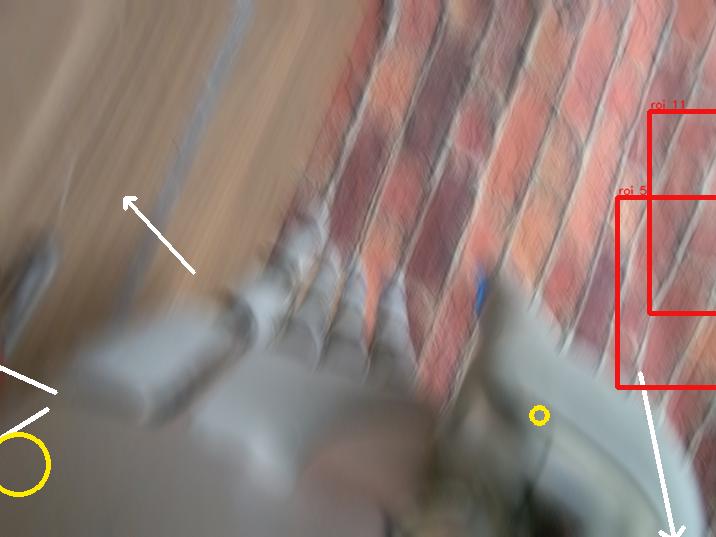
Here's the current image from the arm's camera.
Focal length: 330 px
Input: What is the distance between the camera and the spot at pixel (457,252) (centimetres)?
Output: 49.7 cm
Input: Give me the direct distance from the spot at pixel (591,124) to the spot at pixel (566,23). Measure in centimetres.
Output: 14.8 cm
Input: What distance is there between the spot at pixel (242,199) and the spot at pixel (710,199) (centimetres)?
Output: 69.7 cm
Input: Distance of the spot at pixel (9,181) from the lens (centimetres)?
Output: 12.9 cm
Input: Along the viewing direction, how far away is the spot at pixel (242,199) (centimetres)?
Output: 32.7 cm
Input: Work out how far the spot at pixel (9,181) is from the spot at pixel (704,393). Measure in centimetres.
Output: 81.2 cm
